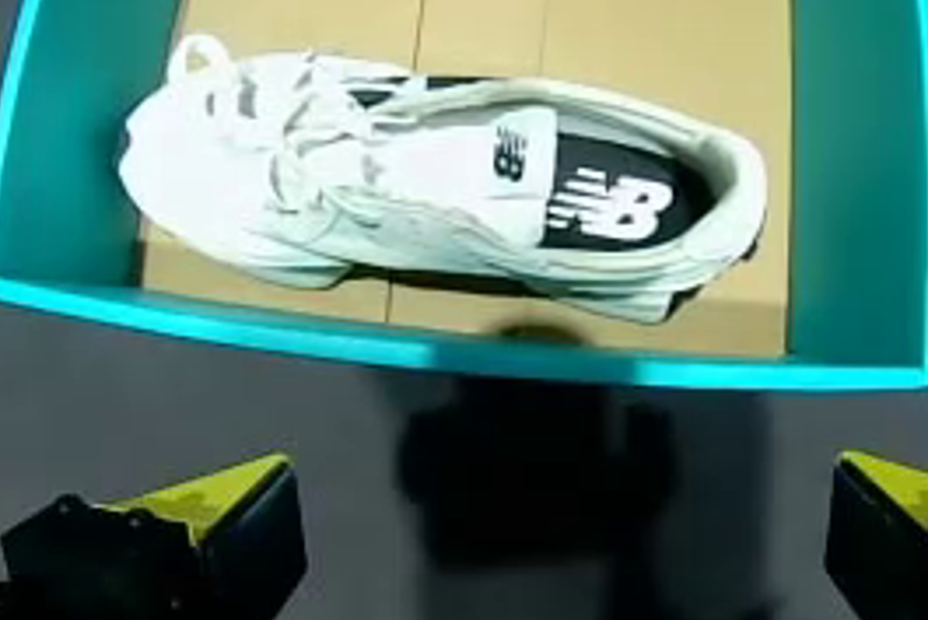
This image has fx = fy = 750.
the white sneaker near (449, 187) z-depth: 27.7 cm
the white sneaker near (449, 187) width estimate: 7.8 cm
